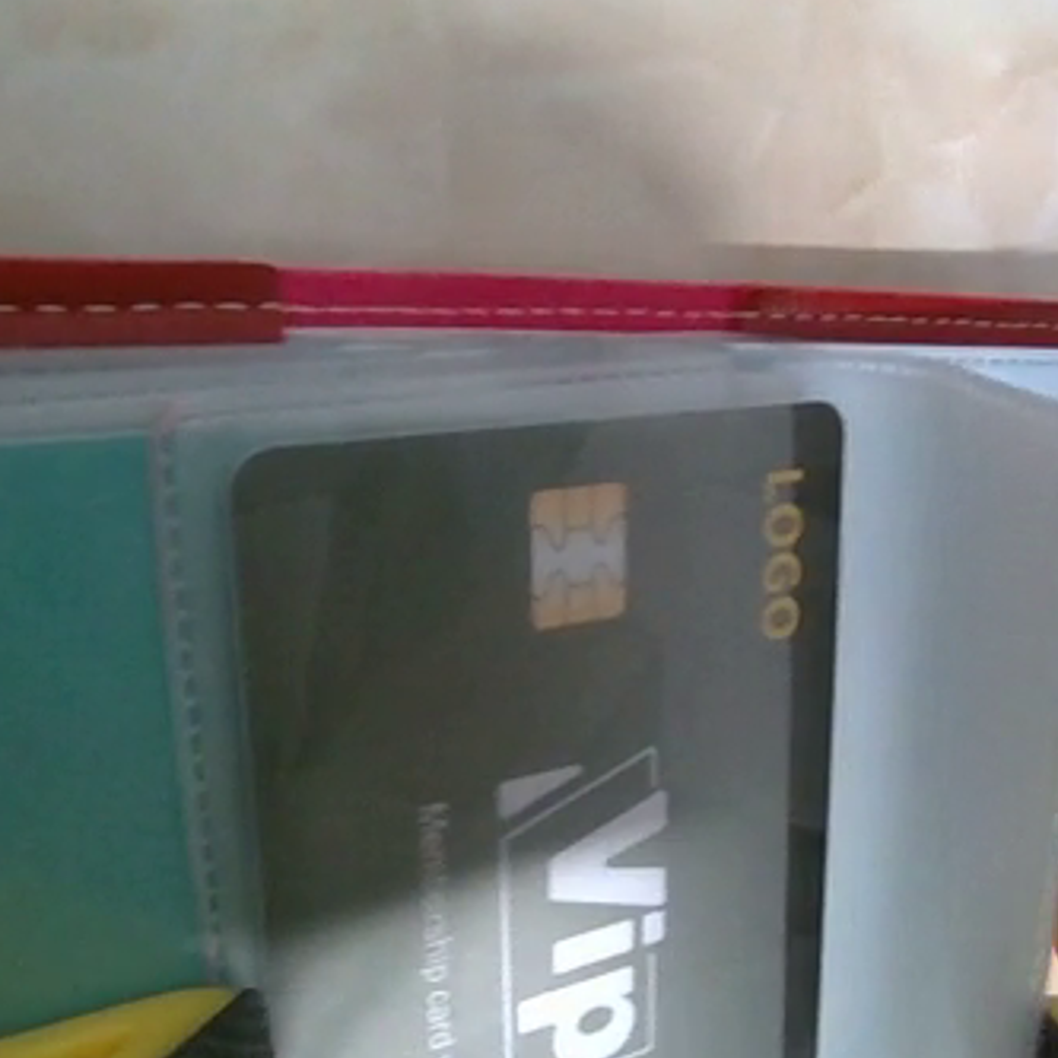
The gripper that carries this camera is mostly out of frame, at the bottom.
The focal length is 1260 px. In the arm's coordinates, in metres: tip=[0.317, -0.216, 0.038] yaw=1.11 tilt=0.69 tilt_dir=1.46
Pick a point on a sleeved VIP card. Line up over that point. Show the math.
Sleeved VIP card: at (535, 840)
Spot straight below the gripper: (529, 971)
Error right in the picture ~ 0.001 m
Error up in the picture ~ 0.012 m
Picture right, in the arm's axes = (cos(yaw), sin(yaw)) = (cos(1.11), sin(1.11)) = (0.445, 0.896)
Picture up, in the arm's axes = (-sin(yaw), cos(yaw)) = (-0.896, 0.445)
Move = error right * picture right + error up * picture up = 0.001 * (0.445, 0.896) + 0.012 * (-0.896, 0.445) = (-0.010, 0.006) m
New position = tip + move = (0.317, -0.216) + (-0.010, 0.006) = (0.307, -0.210) m
Length of the move = sqrt((-0.010)**2 + 0.006**2) = 0.012 m
Lined up already (within 0.02 m)? 0.012 < 0.02, so yes
